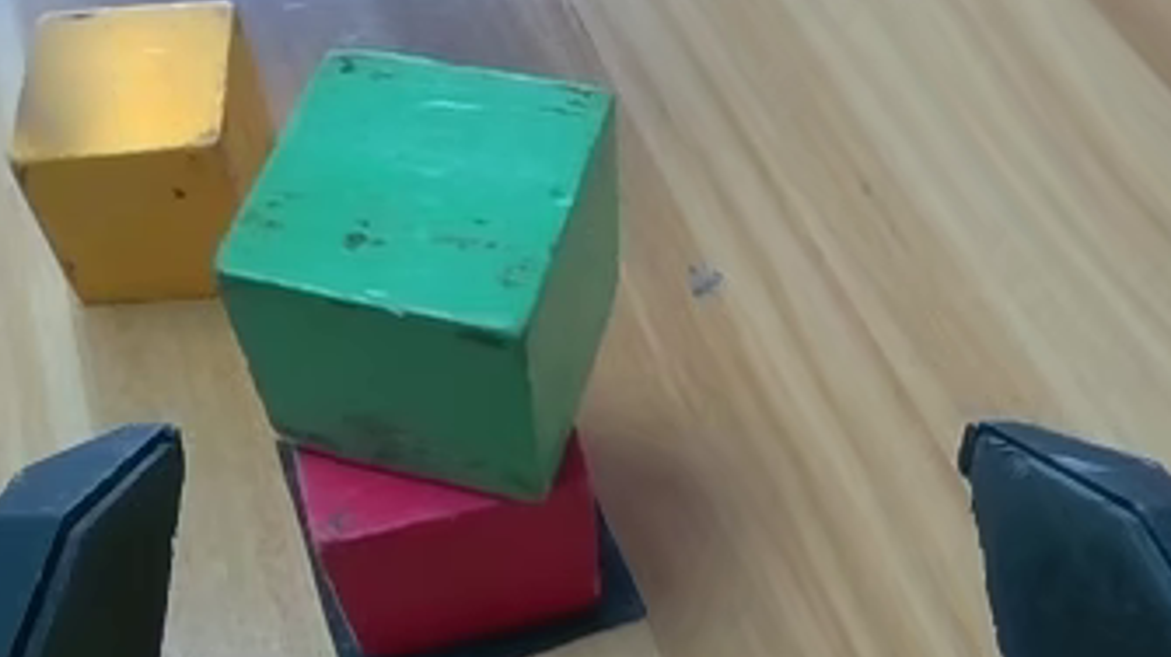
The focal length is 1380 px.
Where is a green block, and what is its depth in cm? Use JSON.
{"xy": [421, 249], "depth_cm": 16.7}
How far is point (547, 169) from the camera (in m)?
0.172
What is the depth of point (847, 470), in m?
0.235
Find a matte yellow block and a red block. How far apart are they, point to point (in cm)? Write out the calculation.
Matte yellow block: pixel (141, 134), depth ≈ 24.5 cm
Red block: pixel (435, 564), depth ≈ 20.5 cm
Difference in the image plane ≈ 8.9 cm
Depth difference = 24.5 - 20.5 = 4.0 cm
Total distance = √(difference in the image plane² + depth difference²) = √(8.9² + 4.0²) = 9.8 cm
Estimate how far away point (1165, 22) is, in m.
0.286
